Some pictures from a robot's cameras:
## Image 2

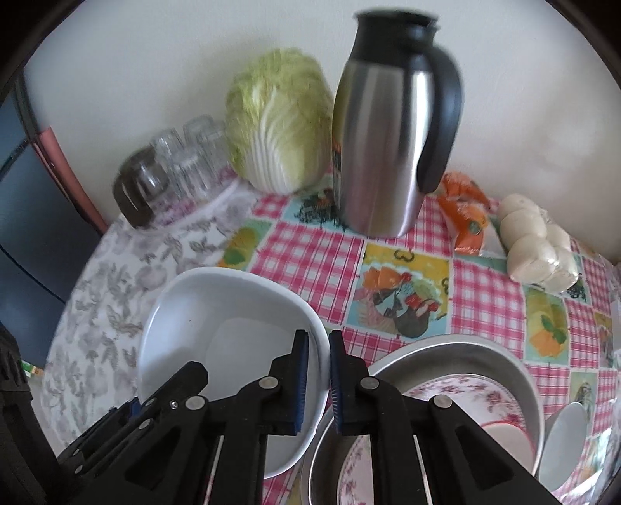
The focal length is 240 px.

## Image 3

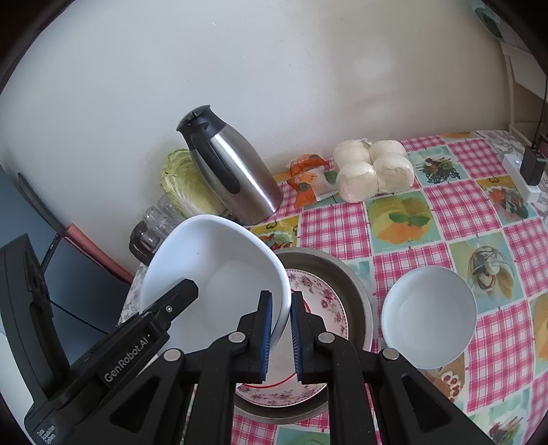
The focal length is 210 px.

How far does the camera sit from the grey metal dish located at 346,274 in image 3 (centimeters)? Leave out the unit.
23.7

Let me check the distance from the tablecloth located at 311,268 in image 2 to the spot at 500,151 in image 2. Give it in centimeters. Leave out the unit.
40.2

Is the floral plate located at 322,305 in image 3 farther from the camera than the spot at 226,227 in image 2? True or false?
false

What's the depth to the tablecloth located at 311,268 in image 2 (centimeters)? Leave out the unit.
28.4

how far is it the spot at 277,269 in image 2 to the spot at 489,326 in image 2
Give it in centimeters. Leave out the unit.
27.4

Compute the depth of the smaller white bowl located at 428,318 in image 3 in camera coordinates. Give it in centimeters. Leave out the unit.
18.7

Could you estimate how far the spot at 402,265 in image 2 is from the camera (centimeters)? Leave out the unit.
28.2

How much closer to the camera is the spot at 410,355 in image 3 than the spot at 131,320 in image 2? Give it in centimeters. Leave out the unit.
8.8

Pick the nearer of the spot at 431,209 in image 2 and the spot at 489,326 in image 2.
spot at 489,326 in image 2

